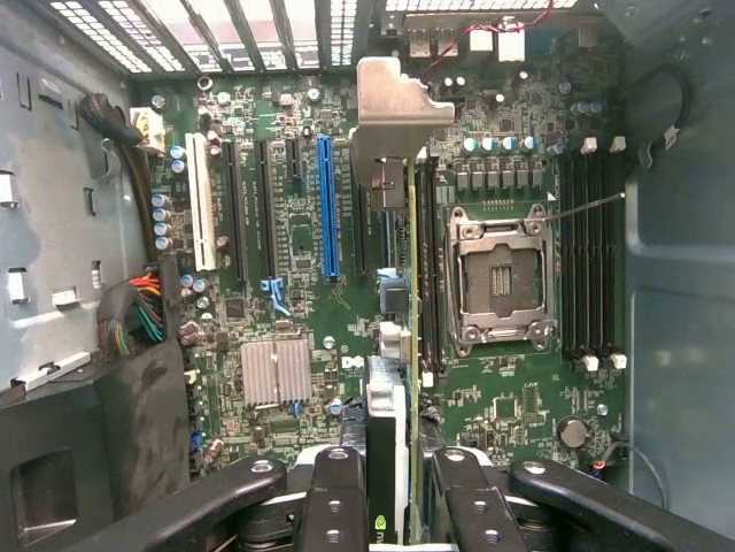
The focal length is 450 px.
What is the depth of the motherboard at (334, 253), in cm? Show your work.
Actual size ≈ 30.6 cm
Endpoints: (175, 256), (622, 249)
Apparent size = √((622 − 175)² + (256 − 249)²) = 447 px
Depth = focal length × actual size ÷ apparent size = 450 × 30.6 ÷ 447 = 30.8 cm
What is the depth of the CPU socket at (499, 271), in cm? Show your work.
Actual size ≈ 8.2 cm
Endpoints: (497, 221), (502, 341)
Apparent size = √((502 − 497)² + (341 − 221)²) = 120 px
Depth = focal length × actual size ÷ apparent size = 450 × 8.2 ÷ 120 = 30.7 cm
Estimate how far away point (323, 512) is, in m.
0.081
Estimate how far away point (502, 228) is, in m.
0.308
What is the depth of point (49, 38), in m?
0.209
